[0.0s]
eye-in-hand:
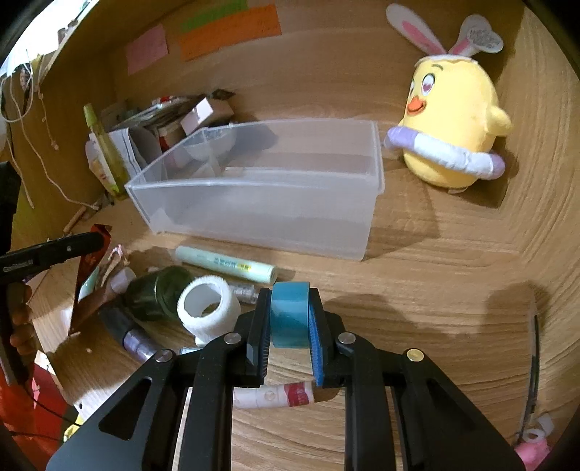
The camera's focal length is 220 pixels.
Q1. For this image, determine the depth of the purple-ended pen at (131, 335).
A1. around 13.0 centimeters

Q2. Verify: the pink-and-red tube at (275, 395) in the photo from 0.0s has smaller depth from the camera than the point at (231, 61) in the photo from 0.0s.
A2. yes

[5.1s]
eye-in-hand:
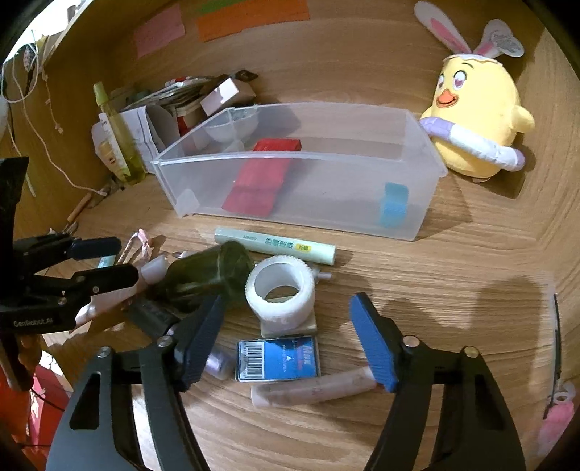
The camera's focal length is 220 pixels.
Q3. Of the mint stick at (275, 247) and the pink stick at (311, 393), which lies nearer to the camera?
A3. the pink stick

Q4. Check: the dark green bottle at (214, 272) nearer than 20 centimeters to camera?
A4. yes

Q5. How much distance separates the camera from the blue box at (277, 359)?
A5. around 12.0 centimeters

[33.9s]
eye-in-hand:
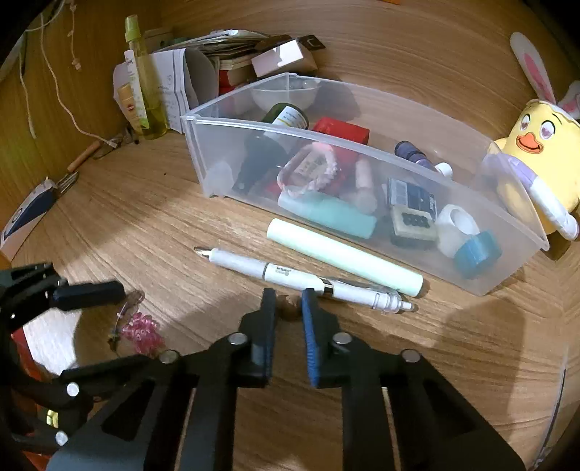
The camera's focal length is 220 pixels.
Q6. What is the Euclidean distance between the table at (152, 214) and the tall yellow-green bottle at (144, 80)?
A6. around 22.2 centimeters

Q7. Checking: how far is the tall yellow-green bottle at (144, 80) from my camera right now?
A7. around 20.9 centimeters

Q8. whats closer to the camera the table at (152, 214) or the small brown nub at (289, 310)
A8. the small brown nub

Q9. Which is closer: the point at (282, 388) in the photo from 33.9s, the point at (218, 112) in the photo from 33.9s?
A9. the point at (282, 388) in the photo from 33.9s

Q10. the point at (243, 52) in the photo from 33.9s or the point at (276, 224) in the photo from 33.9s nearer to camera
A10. the point at (276, 224) in the photo from 33.9s

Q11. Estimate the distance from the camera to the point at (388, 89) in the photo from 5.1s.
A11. around 27.9 centimeters

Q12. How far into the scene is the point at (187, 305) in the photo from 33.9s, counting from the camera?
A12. around 12.6 centimeters

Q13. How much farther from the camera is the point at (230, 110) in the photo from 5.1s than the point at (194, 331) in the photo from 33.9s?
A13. 16.6 centimeters

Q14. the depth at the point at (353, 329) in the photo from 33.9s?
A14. around 11.7 centimeters

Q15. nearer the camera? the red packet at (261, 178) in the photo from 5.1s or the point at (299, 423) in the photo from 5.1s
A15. the point at (299, 423) in the photo from 5.1s

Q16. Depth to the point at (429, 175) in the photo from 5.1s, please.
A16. around 12.2 centimeters

